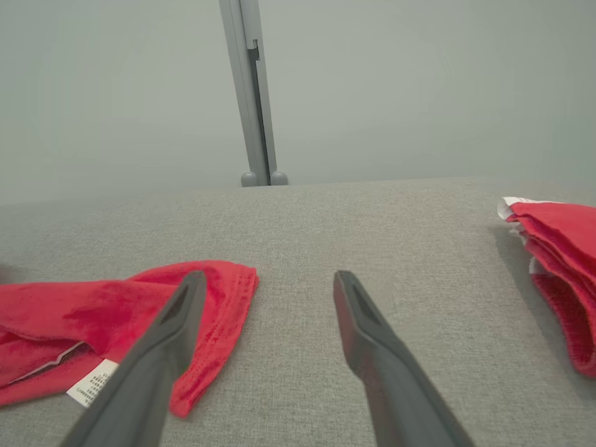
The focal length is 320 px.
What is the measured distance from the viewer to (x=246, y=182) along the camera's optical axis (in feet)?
2.563

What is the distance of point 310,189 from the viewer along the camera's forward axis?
16.88 inches

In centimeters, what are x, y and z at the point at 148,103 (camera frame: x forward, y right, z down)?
(68.6, -33.4, -26.7)

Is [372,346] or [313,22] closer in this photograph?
[372,346]

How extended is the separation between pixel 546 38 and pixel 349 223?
0.543m

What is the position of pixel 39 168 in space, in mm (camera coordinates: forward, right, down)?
(787, -699, -153)

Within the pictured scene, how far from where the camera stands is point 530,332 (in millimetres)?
220

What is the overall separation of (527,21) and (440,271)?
1.801 feet

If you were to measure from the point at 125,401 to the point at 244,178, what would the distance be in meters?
0.742

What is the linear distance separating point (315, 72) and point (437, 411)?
2.163ft

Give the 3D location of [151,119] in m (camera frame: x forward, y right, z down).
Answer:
(0.706, -0.337, -0.238)

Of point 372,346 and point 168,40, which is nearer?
point 372,346

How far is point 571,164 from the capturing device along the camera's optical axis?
70.7 centimetres

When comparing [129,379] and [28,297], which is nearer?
[129,379]

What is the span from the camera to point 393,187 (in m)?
0.413

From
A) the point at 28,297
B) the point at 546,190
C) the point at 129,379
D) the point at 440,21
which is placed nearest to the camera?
the point at 129,379

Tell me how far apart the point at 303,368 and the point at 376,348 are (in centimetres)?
13.8

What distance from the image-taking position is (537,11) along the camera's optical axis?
569 mm

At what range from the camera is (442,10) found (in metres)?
0.575

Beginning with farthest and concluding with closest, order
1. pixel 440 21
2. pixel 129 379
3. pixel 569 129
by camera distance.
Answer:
pixel 569 129, pixel 440 21, pixel 129 379

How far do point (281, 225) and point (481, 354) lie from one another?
205mm

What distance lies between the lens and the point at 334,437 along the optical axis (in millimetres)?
168

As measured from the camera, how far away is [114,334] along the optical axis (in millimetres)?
208
